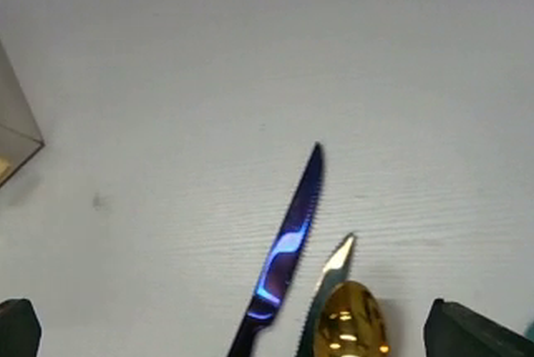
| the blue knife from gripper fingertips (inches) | 10 |
